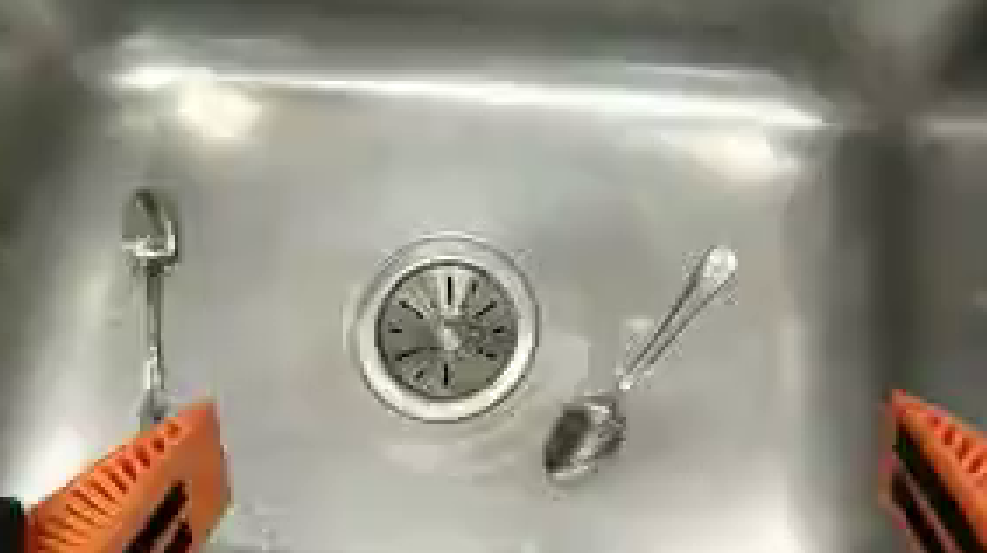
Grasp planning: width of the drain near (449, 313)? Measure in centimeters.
11.1 cm
